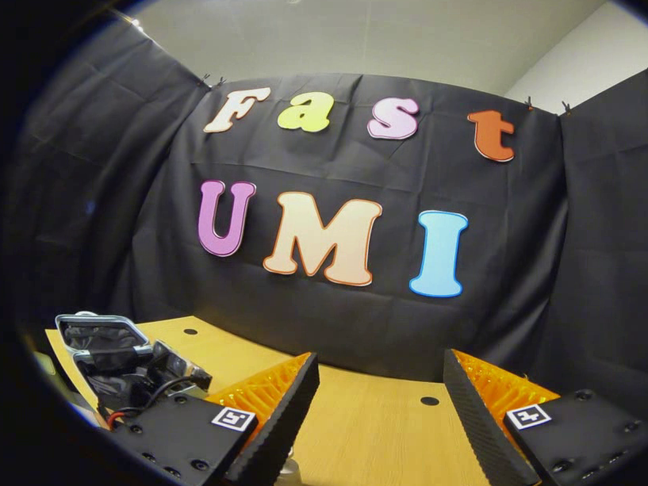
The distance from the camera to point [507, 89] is 1.625 m.
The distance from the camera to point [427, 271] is 0.746 m.
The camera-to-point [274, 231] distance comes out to 0.879 m.
